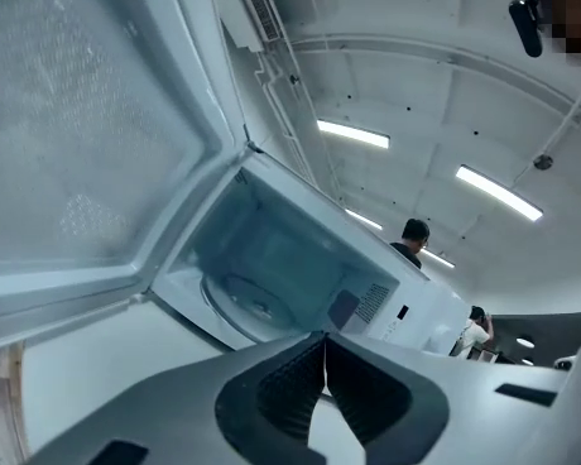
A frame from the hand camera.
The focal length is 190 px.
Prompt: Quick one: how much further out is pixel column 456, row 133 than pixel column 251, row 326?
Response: 1.64 m

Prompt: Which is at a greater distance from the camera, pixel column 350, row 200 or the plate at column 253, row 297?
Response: pixel column 350, row 200

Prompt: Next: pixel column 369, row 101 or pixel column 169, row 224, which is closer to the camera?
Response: pixel column 169, row 224

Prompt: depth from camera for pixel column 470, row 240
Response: 3.20 m

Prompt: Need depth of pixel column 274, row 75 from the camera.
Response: 2.54 m

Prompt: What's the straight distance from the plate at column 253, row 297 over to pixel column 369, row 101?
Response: 3.38 m

